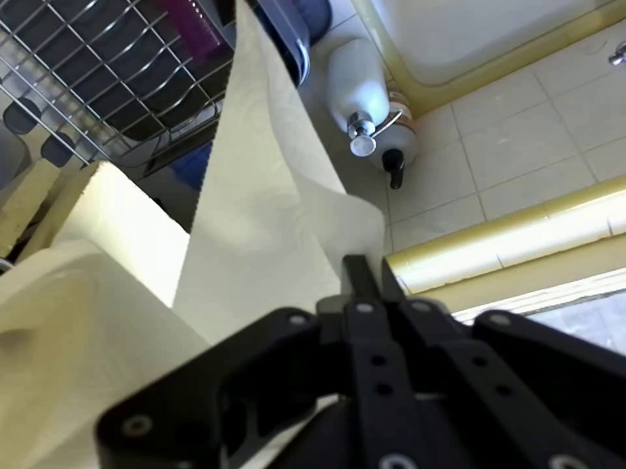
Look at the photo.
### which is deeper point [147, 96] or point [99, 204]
point [147, 96]

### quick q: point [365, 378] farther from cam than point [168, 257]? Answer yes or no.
no

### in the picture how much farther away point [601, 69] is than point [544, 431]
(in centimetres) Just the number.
51.1

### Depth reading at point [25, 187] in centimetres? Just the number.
35.7

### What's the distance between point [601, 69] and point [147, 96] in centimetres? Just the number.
56.9

